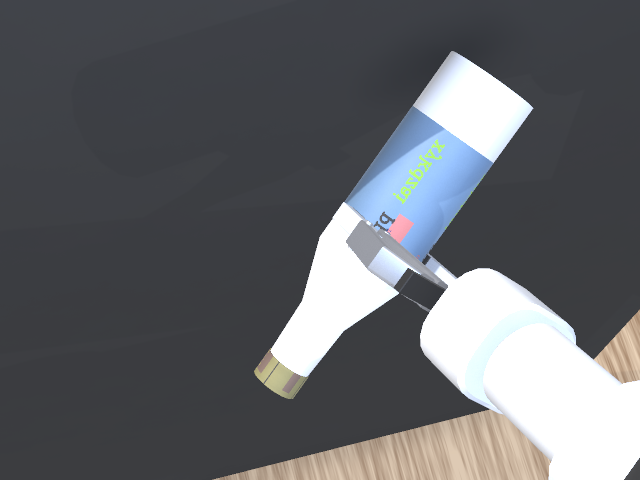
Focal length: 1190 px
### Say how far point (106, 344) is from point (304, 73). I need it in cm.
43.9 centimeters

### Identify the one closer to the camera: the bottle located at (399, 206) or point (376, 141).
The bottle located at (399, 206)

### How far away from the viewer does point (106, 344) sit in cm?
105.3 centimeters

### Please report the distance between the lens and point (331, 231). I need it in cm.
71.7 centimeters

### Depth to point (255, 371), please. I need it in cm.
74.0 centimeters

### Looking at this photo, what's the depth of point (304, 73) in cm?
70.1 centimeters

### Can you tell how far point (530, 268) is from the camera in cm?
117.7 centimeters

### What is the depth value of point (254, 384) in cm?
130.4 centimeters

